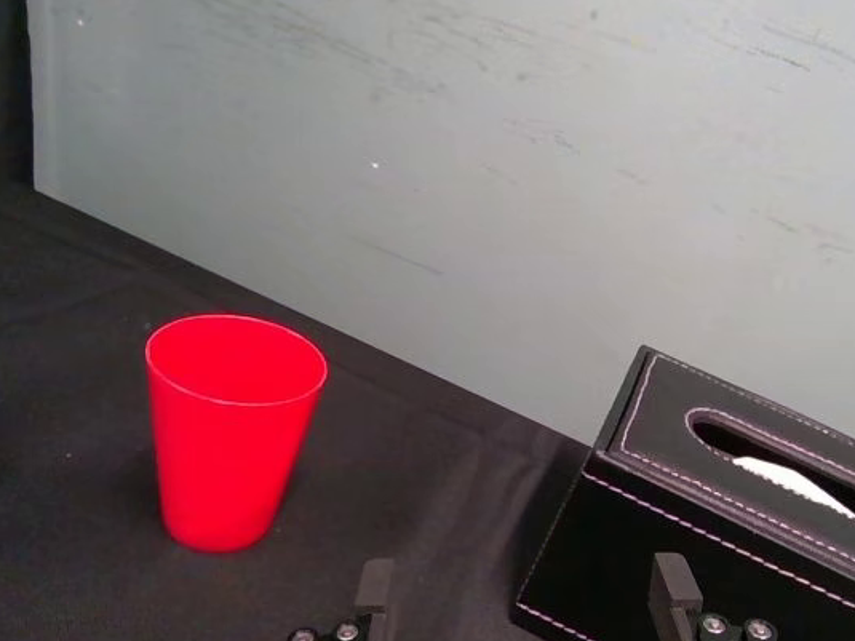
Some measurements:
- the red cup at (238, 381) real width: 54 millimeters
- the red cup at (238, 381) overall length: 94 millimeters
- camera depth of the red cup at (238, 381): 272 millimeters
